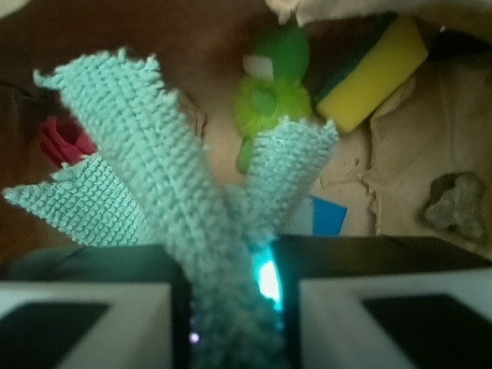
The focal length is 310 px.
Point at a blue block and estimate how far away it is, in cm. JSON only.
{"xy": [328, 214], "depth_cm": 17.7}
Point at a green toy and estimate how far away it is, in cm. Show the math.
Location: (272, 94)
Edges: (235, 99), (309, 96)
Size in pixels = √((309 − 235)² + (99 − 96)²) = 74 px
Real size ≈ 4.1 cm
Depth = focal length × real size / size in pixels = 310 × 4.1 / 74 = 17.2 cm
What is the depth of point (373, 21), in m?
0.155
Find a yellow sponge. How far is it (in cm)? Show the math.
Location: (393, 53)
Edges: (328, 118), (415, 24)
Size in pixels = √((415 − 328)² + (118 − 24)²) = 128 px
Real size ≈ 6.2 cm
Depth = focal length × real size / size in pixels = 310 × 6.2 / 128 = 15.0 cm
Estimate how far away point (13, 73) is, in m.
0.153
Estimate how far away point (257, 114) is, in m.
0.165
